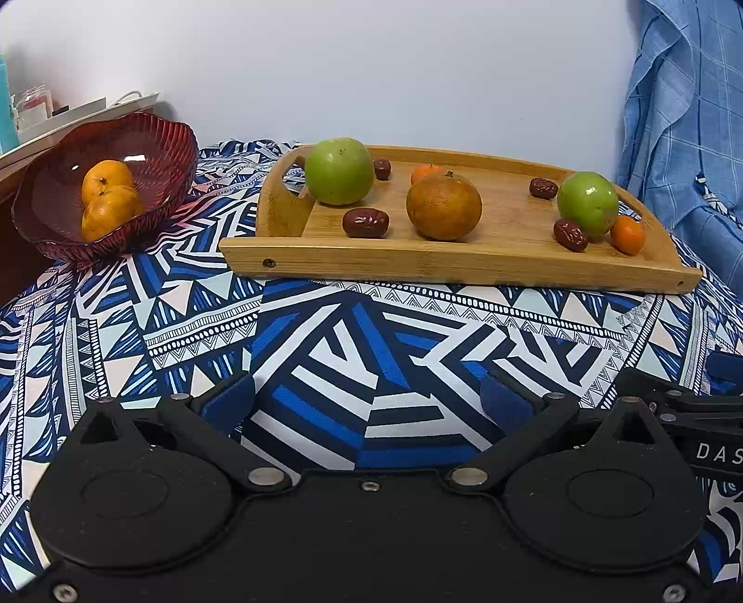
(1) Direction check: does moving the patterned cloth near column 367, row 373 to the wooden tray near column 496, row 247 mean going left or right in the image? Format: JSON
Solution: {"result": "right"}
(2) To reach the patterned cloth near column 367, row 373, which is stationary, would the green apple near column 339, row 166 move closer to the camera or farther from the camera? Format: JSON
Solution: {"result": "closer"}
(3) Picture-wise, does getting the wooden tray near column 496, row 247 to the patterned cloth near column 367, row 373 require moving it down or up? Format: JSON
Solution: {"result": "down"}
